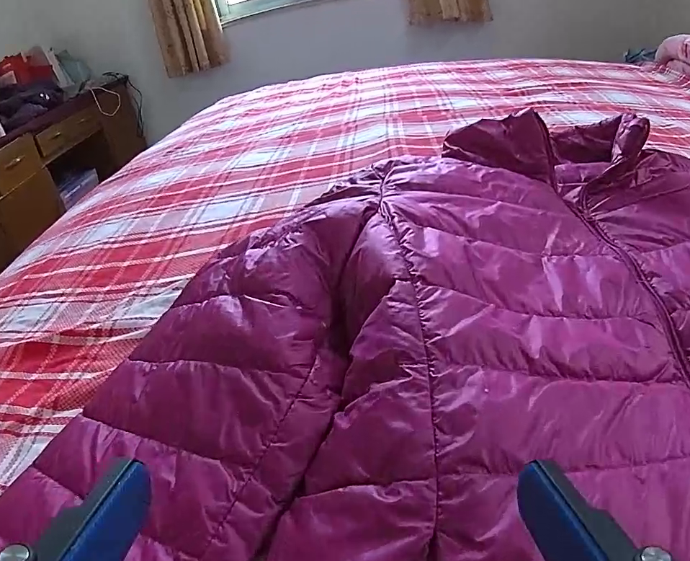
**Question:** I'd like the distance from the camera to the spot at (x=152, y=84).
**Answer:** About 2.12 metres.

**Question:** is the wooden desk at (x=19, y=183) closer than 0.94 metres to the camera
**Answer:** no

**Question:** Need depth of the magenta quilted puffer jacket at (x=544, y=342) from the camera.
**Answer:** Roughly 0.18 metres.

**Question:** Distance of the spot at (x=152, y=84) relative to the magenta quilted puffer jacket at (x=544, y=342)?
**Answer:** About 2.51 metres apart.

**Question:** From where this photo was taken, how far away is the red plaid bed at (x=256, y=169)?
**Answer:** Roughly 0.56 metres.

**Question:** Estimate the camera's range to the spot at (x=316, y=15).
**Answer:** Roughly 1.88 metres.

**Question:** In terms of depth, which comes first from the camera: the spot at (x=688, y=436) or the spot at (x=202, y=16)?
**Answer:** It looks like the spot at (x=688, y=436) is nearer.

